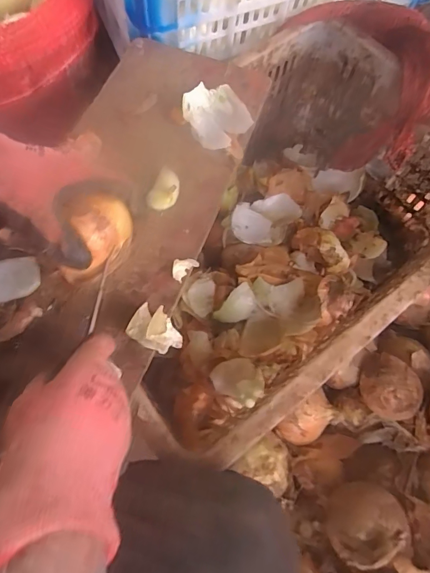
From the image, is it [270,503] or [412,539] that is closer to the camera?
[270,503]

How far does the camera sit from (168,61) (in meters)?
0.495

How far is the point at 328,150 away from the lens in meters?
0.740

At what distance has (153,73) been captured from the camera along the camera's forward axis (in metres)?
0.485

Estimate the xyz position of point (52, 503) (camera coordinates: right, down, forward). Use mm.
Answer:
(-84, 106, 225)

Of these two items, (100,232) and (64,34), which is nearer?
(100,232)

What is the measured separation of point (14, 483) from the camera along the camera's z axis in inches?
9.05

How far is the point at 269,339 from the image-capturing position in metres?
0.547

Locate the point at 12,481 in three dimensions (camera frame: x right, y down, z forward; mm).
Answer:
(-109, 100, 232)

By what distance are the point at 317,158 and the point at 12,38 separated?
0.545 m

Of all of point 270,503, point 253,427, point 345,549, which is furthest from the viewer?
point 345,549

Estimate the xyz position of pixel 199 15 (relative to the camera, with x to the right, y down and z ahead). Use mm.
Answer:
(-21, -364, 495)

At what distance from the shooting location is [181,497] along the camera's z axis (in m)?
0.313

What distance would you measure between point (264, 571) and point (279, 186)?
20.72 inches

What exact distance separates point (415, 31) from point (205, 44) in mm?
273

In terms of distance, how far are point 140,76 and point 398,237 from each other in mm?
510

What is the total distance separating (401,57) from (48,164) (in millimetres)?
469

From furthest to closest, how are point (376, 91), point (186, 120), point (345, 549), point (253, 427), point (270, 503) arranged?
point (376, 91) → point (345, 549) → point (186, 120) → point (253, 427) → point (270, 503)

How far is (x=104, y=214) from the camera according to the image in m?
0.332

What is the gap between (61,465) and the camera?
238 millimetres

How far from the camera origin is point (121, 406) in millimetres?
285

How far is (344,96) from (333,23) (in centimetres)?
11.3

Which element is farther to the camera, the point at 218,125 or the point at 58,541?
the point at 218,125
